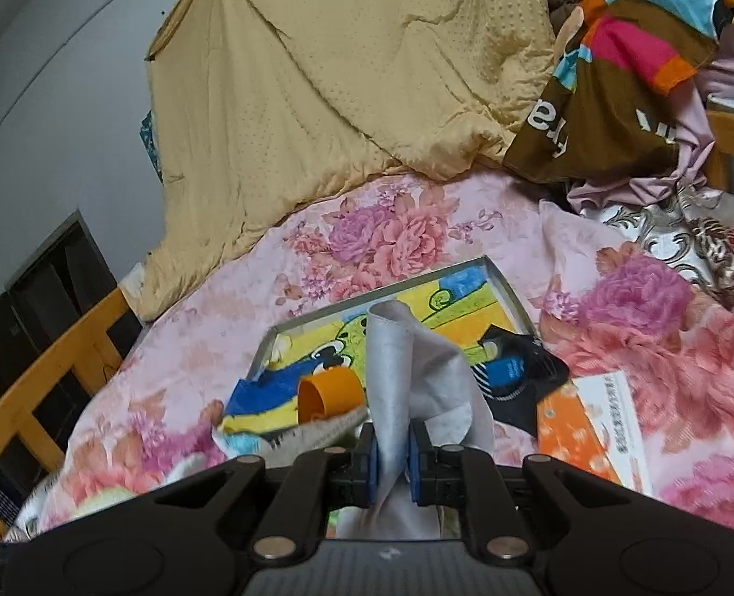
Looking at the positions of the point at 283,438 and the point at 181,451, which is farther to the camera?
the point at 181,451

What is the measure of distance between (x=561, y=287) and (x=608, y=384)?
7.46 inches

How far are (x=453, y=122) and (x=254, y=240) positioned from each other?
492 mm

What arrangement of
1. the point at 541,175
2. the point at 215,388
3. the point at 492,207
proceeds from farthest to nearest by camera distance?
the point at 492,207 → the point at 541,175 → the point at 215,388

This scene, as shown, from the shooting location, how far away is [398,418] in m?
0.12

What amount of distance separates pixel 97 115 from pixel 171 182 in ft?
2.00

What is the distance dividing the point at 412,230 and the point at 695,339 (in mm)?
522

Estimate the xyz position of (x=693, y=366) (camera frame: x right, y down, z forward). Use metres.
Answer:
(0.261, 0.049, 0.235)

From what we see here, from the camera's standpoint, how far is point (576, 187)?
0.55 metres

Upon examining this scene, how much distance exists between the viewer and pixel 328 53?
0.91 metres

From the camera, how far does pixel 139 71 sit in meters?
1.12

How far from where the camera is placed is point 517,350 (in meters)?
0.34

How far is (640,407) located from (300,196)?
744mm

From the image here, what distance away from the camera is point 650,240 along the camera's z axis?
37.8cm

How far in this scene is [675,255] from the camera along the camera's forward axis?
1.090ft

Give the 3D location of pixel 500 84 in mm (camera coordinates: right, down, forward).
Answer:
(267, -452, 709)

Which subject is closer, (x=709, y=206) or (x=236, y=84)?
(x=709, y=206)

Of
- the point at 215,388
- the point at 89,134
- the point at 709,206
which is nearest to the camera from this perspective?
the point at 709,206

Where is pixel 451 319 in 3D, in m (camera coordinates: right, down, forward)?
(0.109, 0.028, 0.508)

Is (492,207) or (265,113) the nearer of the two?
(492,207)

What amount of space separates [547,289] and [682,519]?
0.44 metres

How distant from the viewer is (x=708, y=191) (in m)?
0.36

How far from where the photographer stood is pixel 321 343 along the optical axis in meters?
0.59
